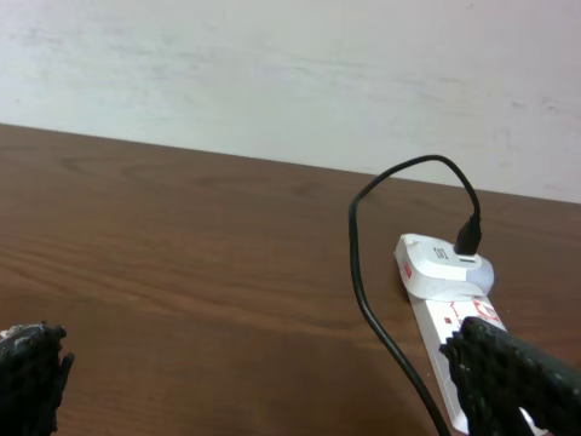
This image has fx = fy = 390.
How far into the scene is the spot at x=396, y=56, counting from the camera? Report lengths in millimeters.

547 mm.

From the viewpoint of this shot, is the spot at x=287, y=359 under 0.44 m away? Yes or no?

Yes.

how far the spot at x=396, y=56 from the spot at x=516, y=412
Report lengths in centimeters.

Roughly 54.7 cm in a straight line.

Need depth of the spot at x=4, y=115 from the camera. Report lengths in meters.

It's 0.596 m away.

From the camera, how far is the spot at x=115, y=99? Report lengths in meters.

Maybe 0.582 m.

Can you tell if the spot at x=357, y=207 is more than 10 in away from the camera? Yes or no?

Yes.

